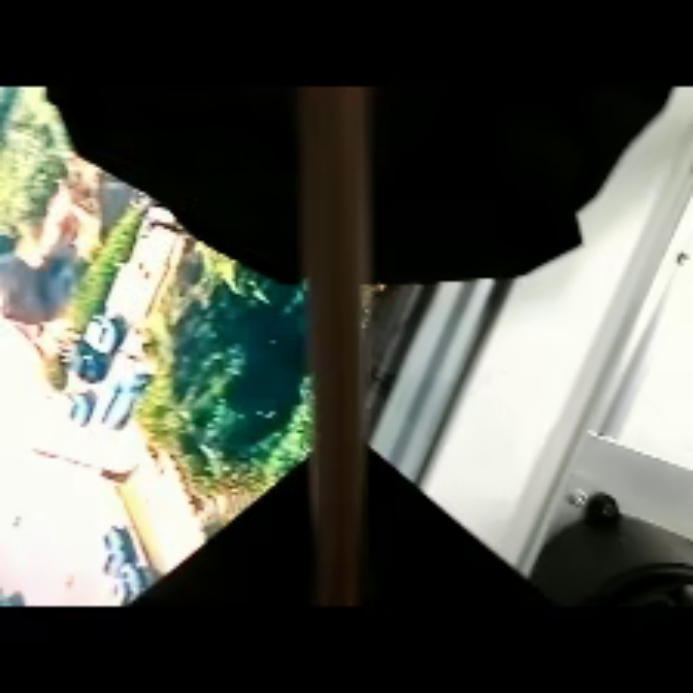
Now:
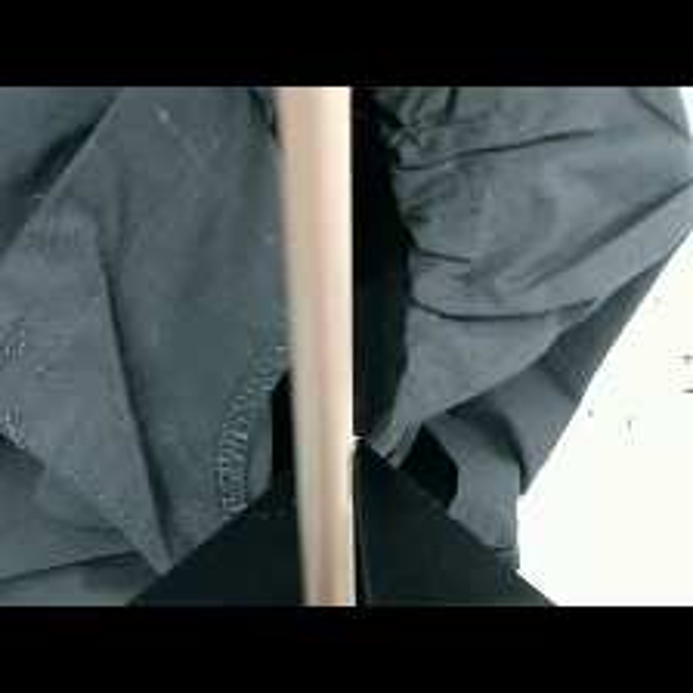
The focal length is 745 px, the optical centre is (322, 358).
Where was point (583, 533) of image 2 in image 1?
[663, 275]
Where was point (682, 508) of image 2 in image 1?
out of view
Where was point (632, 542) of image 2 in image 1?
out of view
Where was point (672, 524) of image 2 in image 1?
out of view
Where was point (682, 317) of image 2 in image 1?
out of view
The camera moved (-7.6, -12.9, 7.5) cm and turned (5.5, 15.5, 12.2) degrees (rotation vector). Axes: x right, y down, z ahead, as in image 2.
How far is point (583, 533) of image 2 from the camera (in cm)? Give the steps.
In image 1: (663, 275)
Lens distortion: small
With the camera's turn undone = (663, 275) rotated by (-5.5, -15.5, -12.2) degrees = (425, 307)
Disparity in y = 307 - 533 = -226 px
Pixels from centre = 307 - 358 = -51 px
Depth = (focal length × move down - pixels from centre × move ahead) / disparity = (745 × (-12.9) - (-51) × 7.5) / (-226) = (-9610.5 - (-382.5)) / (-226) = -9228 / (-226) = 40.8 cm
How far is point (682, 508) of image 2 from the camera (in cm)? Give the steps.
In image 1: out of view, so can't triangulate
Depth ≈ 42.8 cm
